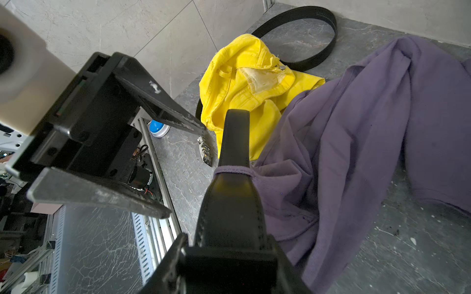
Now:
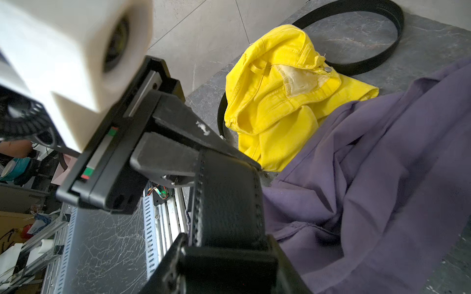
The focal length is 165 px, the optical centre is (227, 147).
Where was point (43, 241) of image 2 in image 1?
[27, 274]
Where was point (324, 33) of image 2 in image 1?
[279, 38]
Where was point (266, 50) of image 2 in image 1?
[230, 56]
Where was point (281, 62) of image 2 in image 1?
[243, 65]
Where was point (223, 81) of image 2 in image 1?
[197, 89]
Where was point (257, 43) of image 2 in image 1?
[221, 52]
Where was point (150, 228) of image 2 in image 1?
[141, 235]
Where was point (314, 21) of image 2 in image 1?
[270, 30]
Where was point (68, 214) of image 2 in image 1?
[53, 241]
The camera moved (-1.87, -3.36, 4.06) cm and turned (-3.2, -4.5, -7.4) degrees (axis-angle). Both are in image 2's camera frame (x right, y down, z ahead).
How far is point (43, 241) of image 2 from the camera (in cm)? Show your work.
In image 1: (27, 274)
Lens distortion: small, but non-square pixels can throw off triangulation
Depth ≈ 61.3 cm
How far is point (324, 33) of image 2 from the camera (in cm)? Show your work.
In image 1: (279, 38)
Lens distortion: small, but non-square pixels can throw off triangulation
Depth ≈ 48.0 cm
